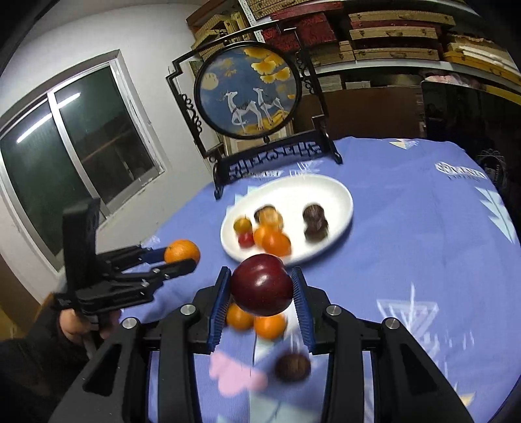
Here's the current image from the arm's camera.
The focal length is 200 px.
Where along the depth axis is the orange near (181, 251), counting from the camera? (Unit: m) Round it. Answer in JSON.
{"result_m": 0.22}

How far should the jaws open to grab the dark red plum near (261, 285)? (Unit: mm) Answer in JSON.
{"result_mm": 36}

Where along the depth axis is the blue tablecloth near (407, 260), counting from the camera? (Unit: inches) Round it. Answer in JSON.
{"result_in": 9}

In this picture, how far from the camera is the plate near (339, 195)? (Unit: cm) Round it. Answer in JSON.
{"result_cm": 37}

